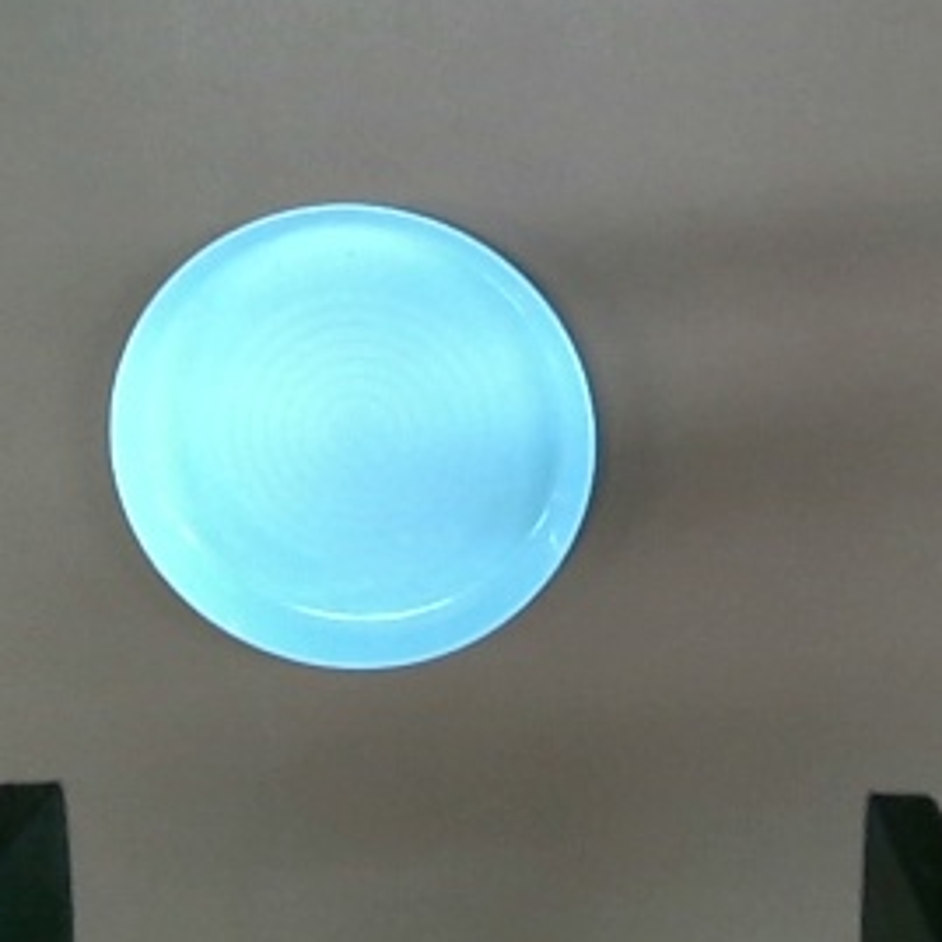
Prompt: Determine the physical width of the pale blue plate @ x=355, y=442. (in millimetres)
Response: About 187 millimeters.

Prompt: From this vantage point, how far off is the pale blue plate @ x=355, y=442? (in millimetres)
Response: About 536 millimeters.

